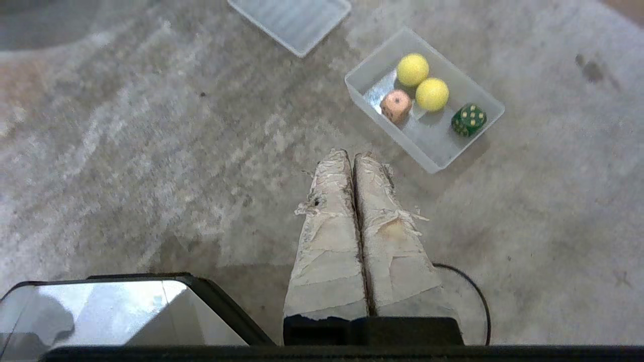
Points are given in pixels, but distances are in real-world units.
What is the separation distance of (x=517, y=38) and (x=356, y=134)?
43.4 cm

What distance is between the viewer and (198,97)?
76.7 centimetres

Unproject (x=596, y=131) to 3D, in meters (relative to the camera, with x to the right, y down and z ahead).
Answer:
(0.571, -0.107, 0.661)

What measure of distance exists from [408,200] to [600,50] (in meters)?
0.550

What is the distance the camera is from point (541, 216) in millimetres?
631

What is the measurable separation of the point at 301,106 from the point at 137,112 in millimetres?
398

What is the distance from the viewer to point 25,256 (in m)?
0.712

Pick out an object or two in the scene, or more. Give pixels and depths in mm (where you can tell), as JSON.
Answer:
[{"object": "pinkish-beige die", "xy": [395, 106], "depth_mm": 657}, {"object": "dark green die", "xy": [468, 119], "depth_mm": 635}, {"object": "clear box", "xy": [434, 140]}, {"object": "black cable", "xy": [478, 289]}]

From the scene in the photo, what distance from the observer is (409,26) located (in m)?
0.761

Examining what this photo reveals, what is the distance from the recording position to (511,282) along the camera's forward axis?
607 mm

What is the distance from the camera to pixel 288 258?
25.83 inches

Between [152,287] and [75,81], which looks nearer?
[152,287]

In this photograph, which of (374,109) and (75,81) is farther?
(75,81)

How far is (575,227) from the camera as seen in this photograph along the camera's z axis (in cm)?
62.3

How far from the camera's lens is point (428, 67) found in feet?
2.212

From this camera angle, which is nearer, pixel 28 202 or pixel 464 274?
pixel 464 274

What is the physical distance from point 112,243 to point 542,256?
88.4 cm

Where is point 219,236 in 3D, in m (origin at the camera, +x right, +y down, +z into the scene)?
(-0.216, 0.111, 0.681)
